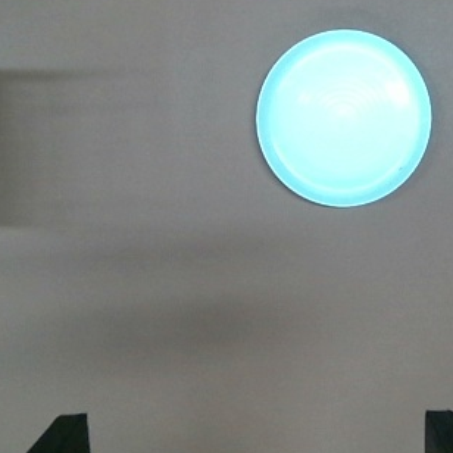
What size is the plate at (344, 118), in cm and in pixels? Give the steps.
Actual size ≈ 18.8 cm
Opposite edges: (343, 30), (343, 206)
Apparent size = 206 - 30 = 176 px
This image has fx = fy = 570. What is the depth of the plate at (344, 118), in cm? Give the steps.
Distance = focal length * actual size / apparent size = 570 * 18.8 / 176 = 60.9 cm
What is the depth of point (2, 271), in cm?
63.7
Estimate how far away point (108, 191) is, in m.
0.626
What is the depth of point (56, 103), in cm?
61.4
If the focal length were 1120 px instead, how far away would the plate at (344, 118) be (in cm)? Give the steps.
Distance = focal length * actual size / apparent size = 1120 * 18.8 / 176 = 119.6 cm
